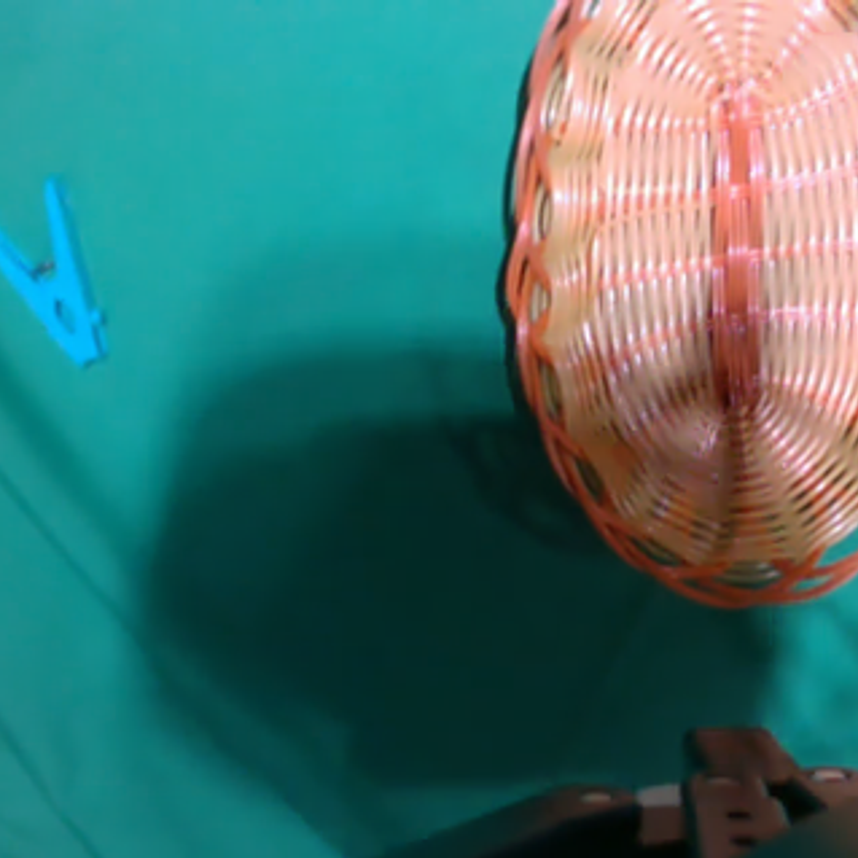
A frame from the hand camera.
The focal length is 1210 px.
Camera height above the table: 16 in
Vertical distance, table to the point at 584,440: 1 in
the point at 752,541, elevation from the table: 1 in
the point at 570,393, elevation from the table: 1 in
